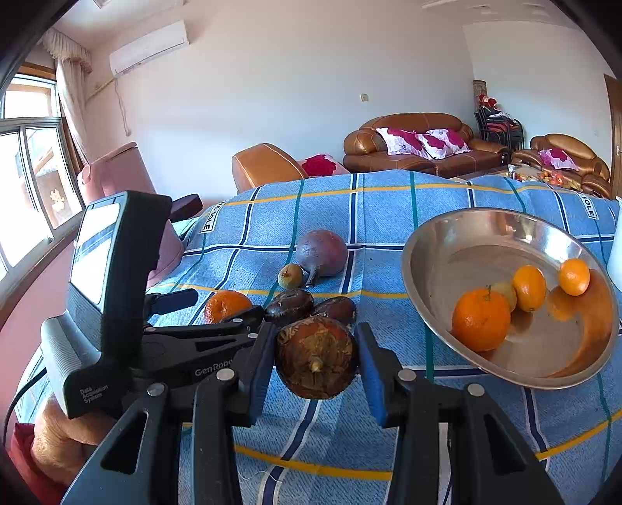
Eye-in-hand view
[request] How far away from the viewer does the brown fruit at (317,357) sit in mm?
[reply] About 95 millimetres
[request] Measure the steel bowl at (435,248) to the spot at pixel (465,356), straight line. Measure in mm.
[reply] About 142 millimetres
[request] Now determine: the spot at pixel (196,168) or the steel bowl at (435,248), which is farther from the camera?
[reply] The spot at pixel (196,168)
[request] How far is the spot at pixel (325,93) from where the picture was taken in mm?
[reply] About 2063 millimetres
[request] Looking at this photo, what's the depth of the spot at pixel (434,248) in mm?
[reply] About 224 millimetres
